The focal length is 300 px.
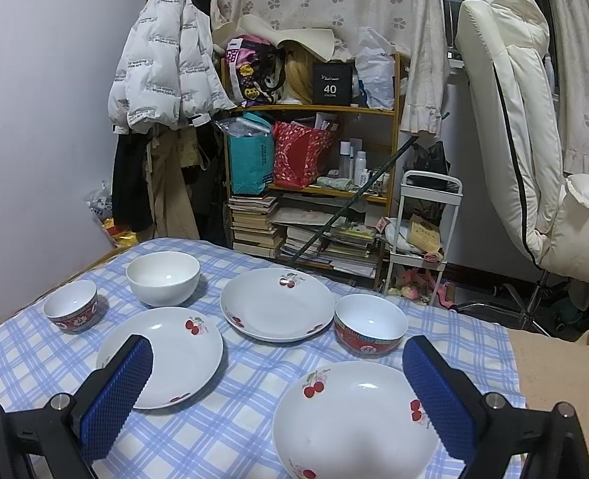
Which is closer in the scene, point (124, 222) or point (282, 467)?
point (282, 467)

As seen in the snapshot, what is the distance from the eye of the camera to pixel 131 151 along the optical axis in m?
1.061

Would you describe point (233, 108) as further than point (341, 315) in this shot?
Yes

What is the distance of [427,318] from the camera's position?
475mm

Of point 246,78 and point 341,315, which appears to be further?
point 246,78

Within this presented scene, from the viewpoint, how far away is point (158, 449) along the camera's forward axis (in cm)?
24.3

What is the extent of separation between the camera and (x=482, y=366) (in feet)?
1.168

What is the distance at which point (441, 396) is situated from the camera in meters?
0.072

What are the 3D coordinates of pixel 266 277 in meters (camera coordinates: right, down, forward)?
(-0.051, 0.070, 0.544)

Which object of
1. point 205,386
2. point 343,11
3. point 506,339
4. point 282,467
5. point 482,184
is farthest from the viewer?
point 482,184

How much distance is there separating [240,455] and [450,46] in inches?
55.61

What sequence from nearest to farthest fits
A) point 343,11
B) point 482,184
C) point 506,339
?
point 506,339, point 343,11, point 482,184

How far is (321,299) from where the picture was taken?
19.71 inches

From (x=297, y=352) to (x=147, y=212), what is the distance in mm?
1075

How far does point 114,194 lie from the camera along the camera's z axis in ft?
3.687

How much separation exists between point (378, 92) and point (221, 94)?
1.937ft

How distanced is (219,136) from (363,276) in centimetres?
90.4

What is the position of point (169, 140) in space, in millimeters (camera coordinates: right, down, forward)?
(-523, -427, 1130)

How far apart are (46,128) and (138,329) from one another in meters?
1.144

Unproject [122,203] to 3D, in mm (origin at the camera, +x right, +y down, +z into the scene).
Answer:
(-742, -163, 1123)

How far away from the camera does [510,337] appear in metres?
0.413

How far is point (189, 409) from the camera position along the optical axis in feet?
0.987

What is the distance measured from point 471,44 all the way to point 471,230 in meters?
0.863
